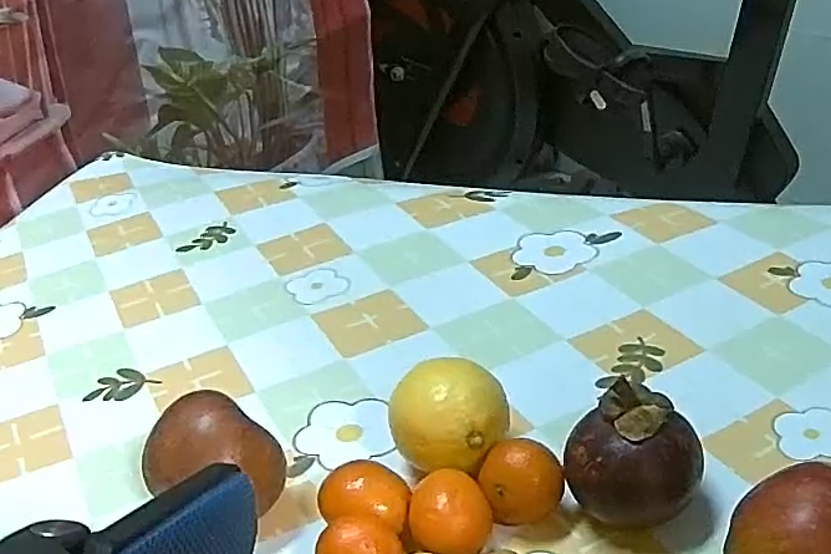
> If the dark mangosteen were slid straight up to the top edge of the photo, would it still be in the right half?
yes
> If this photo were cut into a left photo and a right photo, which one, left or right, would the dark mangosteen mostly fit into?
right
